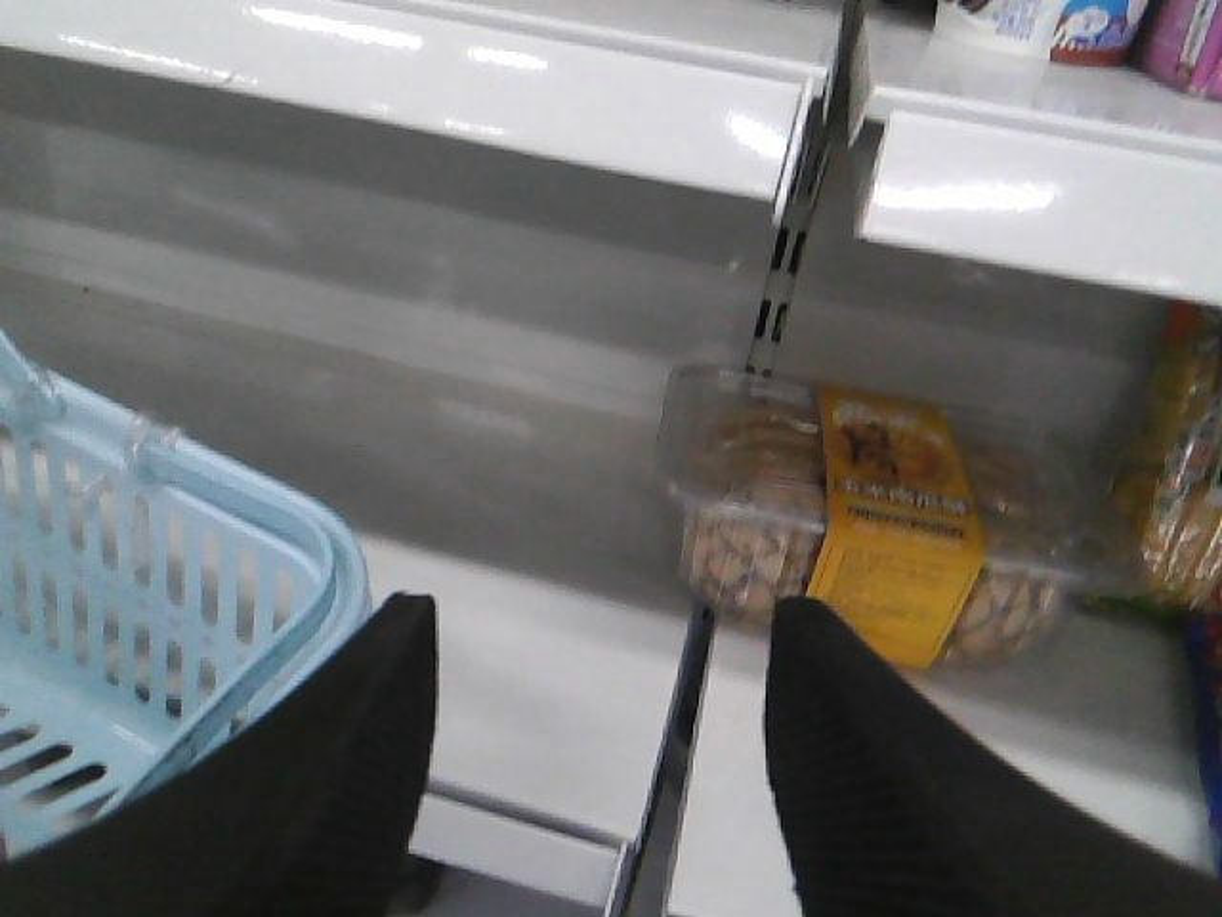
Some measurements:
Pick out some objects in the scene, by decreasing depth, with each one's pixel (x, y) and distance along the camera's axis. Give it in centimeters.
1. clear plastic food container: [741, 453], 50.0 cm
2. light blue plastic basket: [159, 593], 38.6 cm
3. purple container: [1182, 42], 29.9 cm

